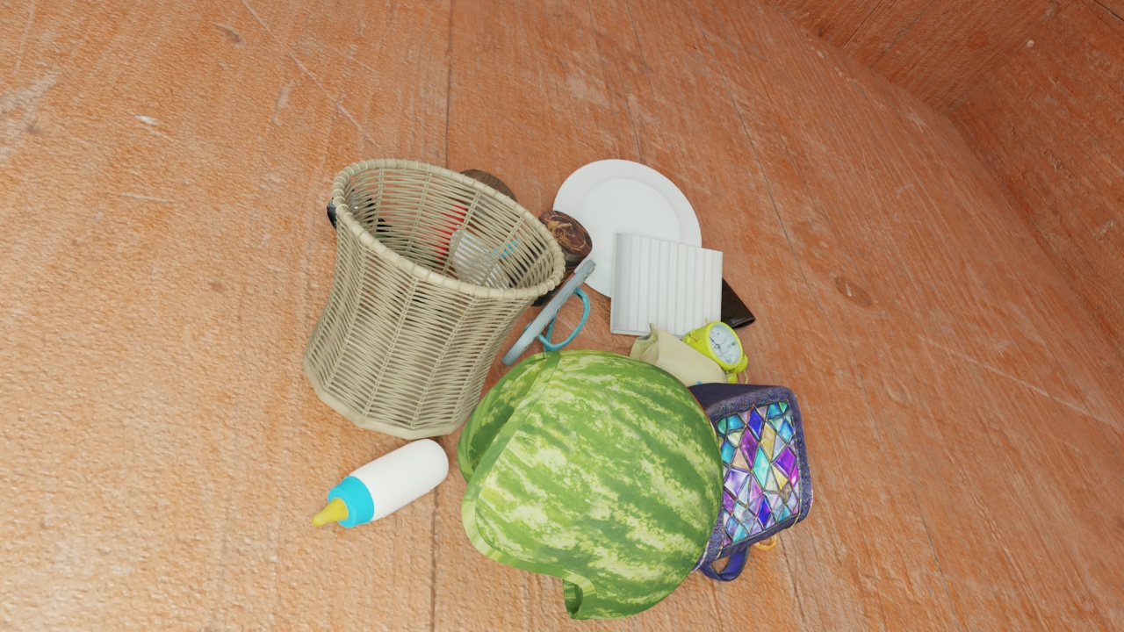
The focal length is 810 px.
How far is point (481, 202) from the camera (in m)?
1.126
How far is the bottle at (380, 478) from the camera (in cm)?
74.9
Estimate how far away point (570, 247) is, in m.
1.042
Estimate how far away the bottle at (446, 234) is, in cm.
105.6
